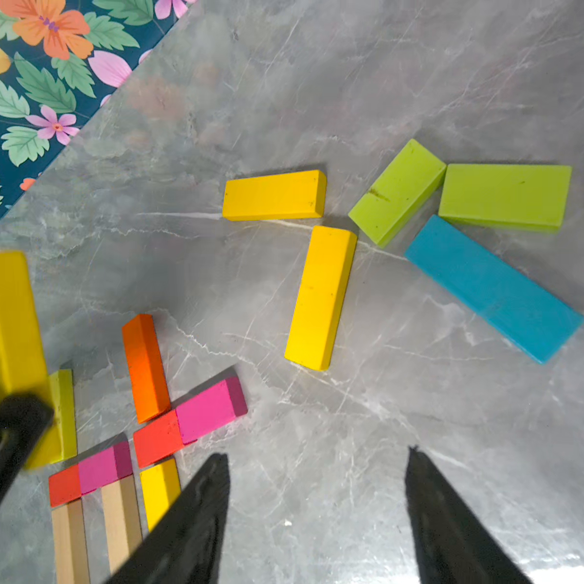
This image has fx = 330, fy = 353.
Where does the orange block at [144, 367] sit laterally compared with the fingertips? A rough figure will do.
left 0.15 metres
How far ahead, along the approach direction, is the orange block at [144, 367] from the gripper fingers? A rough figure will do.
0.18 metres
